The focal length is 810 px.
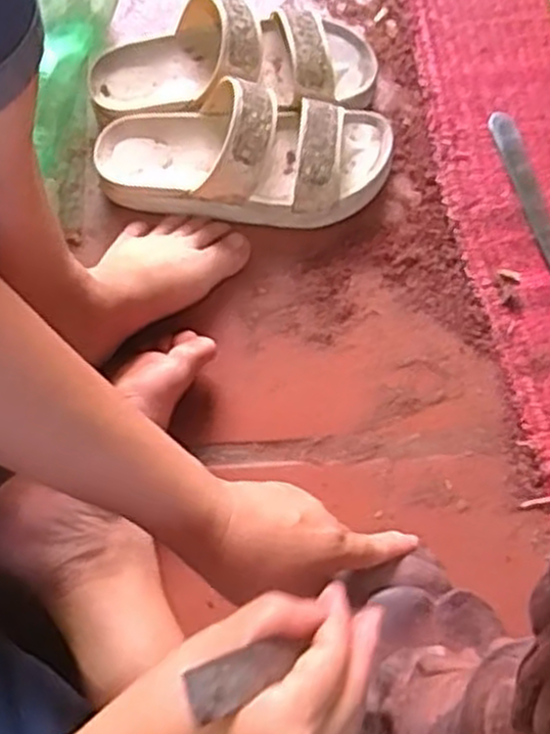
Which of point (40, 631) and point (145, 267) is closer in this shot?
point (40, 631)

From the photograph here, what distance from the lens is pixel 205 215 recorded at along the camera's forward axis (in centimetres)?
64.0

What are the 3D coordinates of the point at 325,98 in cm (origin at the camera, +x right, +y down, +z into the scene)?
(4.0, -21.0, 64.0)

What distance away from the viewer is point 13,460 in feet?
1.210

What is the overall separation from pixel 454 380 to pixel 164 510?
28.3 centimetres

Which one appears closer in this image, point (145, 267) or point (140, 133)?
point (145, 267)

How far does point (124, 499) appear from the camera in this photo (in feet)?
1.264

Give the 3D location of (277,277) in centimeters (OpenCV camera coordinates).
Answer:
(0.2, -6.9, 62.5)

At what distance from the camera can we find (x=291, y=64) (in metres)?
0.656

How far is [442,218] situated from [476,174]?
0.050m

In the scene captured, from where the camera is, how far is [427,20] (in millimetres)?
712

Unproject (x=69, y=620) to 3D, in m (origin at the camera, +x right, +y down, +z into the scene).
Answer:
(-0.124, 0.153, 0.486)

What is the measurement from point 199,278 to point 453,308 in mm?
191

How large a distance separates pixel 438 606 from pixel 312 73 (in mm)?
415

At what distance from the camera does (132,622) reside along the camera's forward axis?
48.4cm

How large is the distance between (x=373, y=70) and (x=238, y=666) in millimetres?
502

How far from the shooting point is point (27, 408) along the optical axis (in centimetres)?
35.0

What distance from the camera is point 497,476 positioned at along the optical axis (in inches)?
22.36

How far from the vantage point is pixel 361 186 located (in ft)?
2.058

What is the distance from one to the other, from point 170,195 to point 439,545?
1.071ft

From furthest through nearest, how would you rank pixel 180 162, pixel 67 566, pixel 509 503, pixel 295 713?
pixel 180 162, pixel 509 503, pixel 67 566, pixel 295 713

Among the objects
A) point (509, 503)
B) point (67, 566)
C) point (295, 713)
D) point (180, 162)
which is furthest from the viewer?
point (180, 162)
